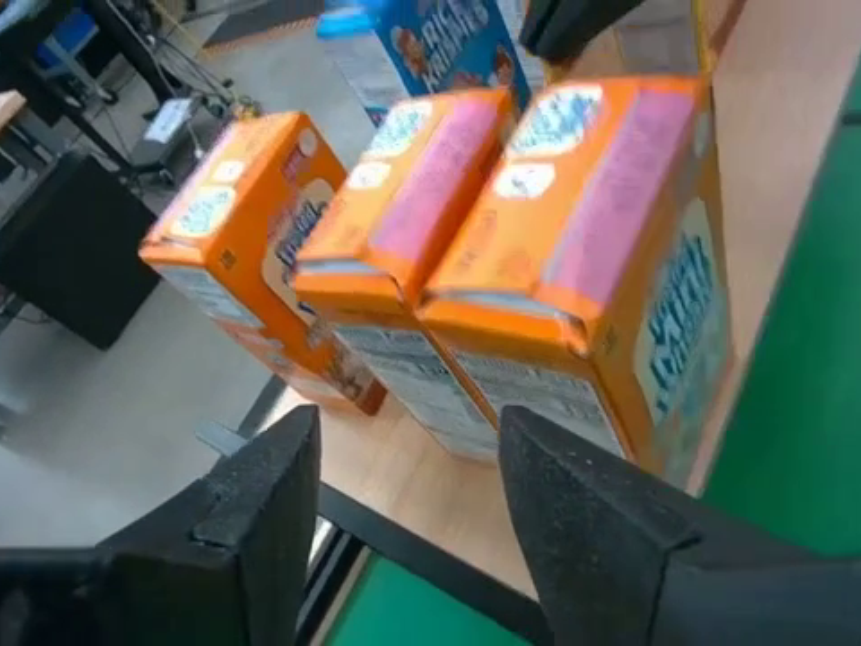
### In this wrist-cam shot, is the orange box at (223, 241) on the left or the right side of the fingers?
Pretty sure it's left.

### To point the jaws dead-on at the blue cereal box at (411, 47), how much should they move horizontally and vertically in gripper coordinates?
Shift 12mm to the right and 84mm up.

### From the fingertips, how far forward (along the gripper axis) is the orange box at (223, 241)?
About 99mm along the axis.

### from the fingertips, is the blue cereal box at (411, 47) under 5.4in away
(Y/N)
N

